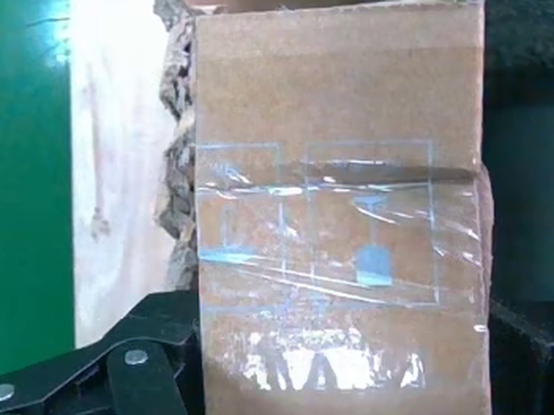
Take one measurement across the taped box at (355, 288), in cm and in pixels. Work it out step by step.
Real span ~ 5.6 cm
Endpoints: (198, 292), (491, 285)
Span in pixels = sqrt((491 - 198)**2 + (292 - 285)**2) = 293 px
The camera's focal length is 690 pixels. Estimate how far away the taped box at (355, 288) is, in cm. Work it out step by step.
Distance from the camera = focal length * real span / span in pixels = 690 * 5.6 / 293 = 13.2 cm
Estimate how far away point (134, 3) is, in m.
0.392
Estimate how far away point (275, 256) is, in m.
0.132
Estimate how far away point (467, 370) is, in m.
0.129
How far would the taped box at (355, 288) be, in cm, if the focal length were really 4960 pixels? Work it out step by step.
Distance from the camera = focal length * real span / span in pixels = 4960 * 5.6 / 293 = 94.8 cm
